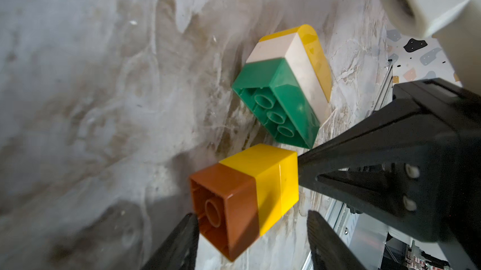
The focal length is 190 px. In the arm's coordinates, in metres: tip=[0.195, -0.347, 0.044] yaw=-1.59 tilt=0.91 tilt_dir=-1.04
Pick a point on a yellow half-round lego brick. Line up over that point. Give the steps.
Yellow half-round lego brick: at (306, 32)
Going straight down, the gripper lands at: (252, 220)
Offset right in the image ≈ 0.047 m
Offset up in the image ≈ 0.099 m
Image right, in the arm's axes = (cos(yaw), sin(yaw)) = (cos(-1.59), sin(-1.59)) = (-0.019, -1.000)
Image up, in the arm's axes = (-sin(yaw), cos(yaw)) = (1.000, -0.019)
Move = offset right × image right + offset up × image up = 0.047 × (-0.019, -1.000) + 0.099 × (1.000, -0.019) = (0.098, -0.049) m
Goal = tip + move = (0.195, -0.347) + (0.098, -0.049) = (0.293, -0.396) m
Length of the move = √(0.098² + (-0.049)²) = 0.110 m
Lined up already (within 0.02 m)? 0.110 ≥ 0.02, so no
